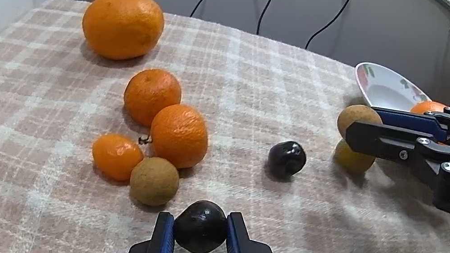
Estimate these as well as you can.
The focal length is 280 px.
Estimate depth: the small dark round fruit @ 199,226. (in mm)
108 mm
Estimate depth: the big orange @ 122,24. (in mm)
198 mm
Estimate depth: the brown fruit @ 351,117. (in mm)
149 mm
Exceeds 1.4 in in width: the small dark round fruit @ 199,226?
no
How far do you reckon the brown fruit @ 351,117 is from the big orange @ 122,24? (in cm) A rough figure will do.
18 cm
